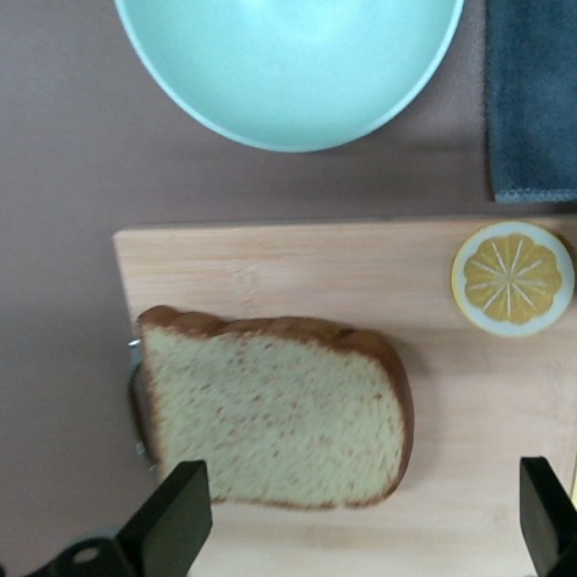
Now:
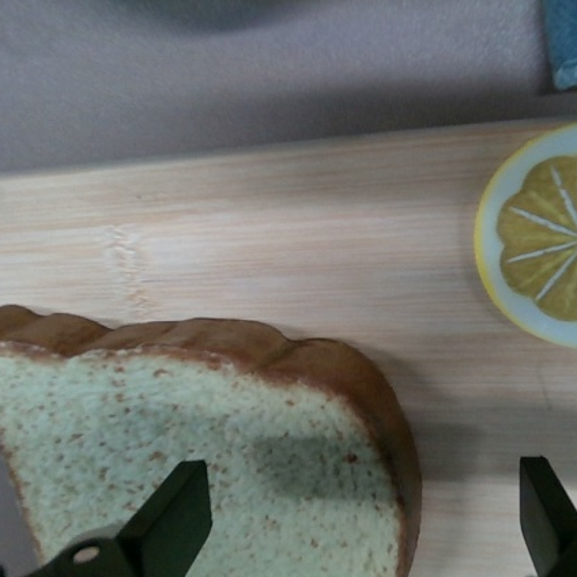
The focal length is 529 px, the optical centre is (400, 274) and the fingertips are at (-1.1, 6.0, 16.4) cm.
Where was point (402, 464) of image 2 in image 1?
[407, 400]
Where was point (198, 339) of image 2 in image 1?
[293, 327]
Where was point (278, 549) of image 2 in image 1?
[327, 457]
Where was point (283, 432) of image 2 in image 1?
[340, 381]
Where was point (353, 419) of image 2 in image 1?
[382, 373]
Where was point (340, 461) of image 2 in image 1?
[372, 398]
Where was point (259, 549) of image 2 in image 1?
[314, 458]
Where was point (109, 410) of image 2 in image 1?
[232, 369]
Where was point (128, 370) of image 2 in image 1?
[249, 345]
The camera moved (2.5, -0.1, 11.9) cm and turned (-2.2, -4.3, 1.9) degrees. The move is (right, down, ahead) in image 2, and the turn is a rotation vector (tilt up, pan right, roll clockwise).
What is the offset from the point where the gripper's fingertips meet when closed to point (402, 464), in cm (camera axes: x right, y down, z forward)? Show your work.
Same point in image 1: (407, 400)
Lens distortion: small
With the camera's turn undone = (407, 400) rotated by (2.2, 4.3, -1.9) degrees = (450, 378)
Parallax in y = 378 - 464 = -86 px
Pixels from centre = 378 - 274 = 104 px
Depth = (focal length · move down - pixels from centre · move ahead) / parallax = (529 · (-0.1) - 104 · 11.9) / (-86) = (-52.9 - 1237.6) / (-86) = -1290.5 / (-86) = 15.0 cm
Right of the camera = (x - centre x) · depth / focal length = (402 - 400) · 15.0 / 529 = 0.1 cm
Down from the camera = (y - centre y) · depth / focal length = (464 - 274) · 15.0 / 529 = 5.4 cm
From the fingertips = (right, down, depth) - fingertips = (0.1, 5.4, 15.0) - (-1.1, 6.0, 16.4) = (1.2, -0.6, -1.4) cm
Would the fingertips close on that exact spot? yes
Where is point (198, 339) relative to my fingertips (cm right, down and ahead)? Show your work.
Same point in image 1: (293, 327)
Lens distortion: small
With the camera's turn undone = (293, 327) rotated by (2.2, 4.3, -1.9) degrees = (335, 309)
Parallax in x = 335 - 198 = 137 px
Pixels from centre = 335 - 400 = -65 px
Depth = (focal length · move right - pixels from centre · move ahead) / parallax = (529 · 2.5 - (-65) · 11.9) / 137 = (1322.5 - (-773.5)) / 137 = 2096 / 137 = 15.3 cm
Right of the camera = (x - centre x) · depth / focal length = (198 - 400) · 15.3 / 529 = -5.8 cm
Down from the camera = (y - centre y) · depth / focal length = (339 - 274) · 15.3 / 529 = 1.9 cm
From the fingertips = (right, down, depth) - fingertips = (-5.8, 1.9, 15.3) - (-1.1, 6.0, 16.4) = (-4.7, -4.1, -1.1) cm
Would the fingertips close on that exact spot? no
